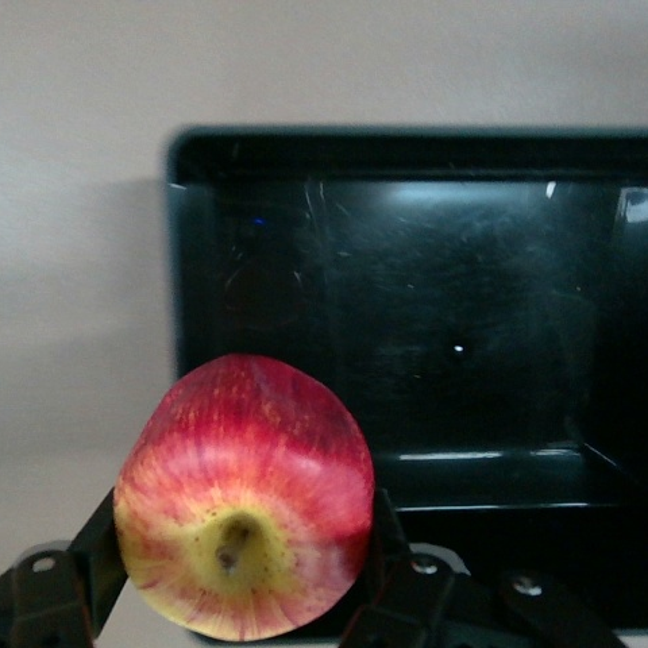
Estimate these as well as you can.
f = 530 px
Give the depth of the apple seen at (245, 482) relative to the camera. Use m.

I'd estimate 0.120m.

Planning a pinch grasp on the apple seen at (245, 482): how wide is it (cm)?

About 6.4cm.

